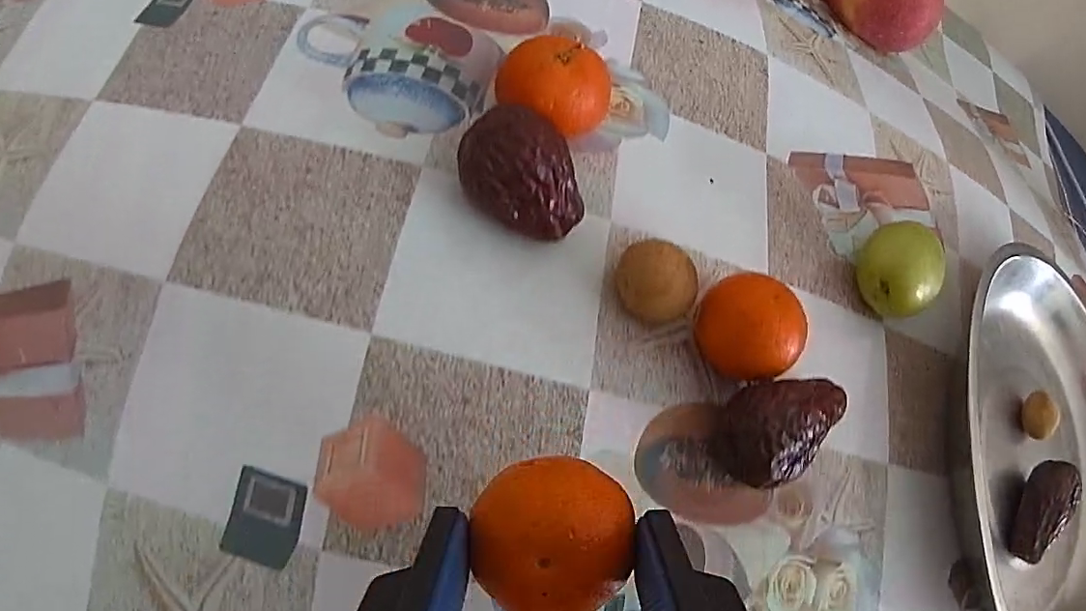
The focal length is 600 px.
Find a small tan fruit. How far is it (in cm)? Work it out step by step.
Position in the image: (655, 274)
Edges: (646, 240), (666, 322)
Apparent span = sqrt((666 - 646)^2 + (322 - 240)^2) = 84 px
Physical span ≈ 2.6 cm
Depth = focal length * physical span / apparent span = 600 * 2.6 / 84 = 18.6 cm
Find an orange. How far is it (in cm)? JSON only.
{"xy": [553, 526], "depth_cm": 11.1}
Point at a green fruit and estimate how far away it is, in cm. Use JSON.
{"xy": [901, 265], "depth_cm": 19.8}
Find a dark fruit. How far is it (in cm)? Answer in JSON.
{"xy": [773, 426], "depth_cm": 16.3}
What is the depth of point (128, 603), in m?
0.122
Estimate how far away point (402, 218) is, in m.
0.175
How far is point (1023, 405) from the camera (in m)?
0.243
